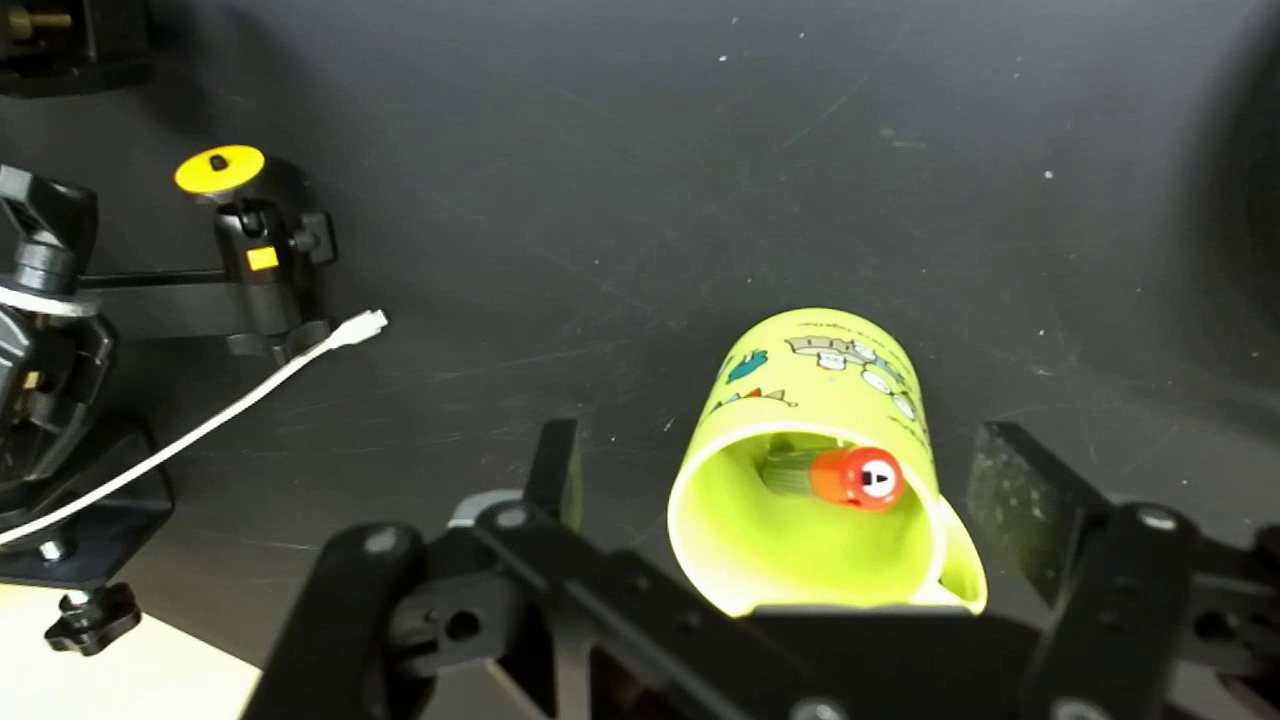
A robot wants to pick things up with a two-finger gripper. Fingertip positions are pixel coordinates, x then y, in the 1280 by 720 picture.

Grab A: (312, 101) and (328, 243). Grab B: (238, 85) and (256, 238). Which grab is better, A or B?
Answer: B

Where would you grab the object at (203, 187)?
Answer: [[240, 118], [256, 212]]

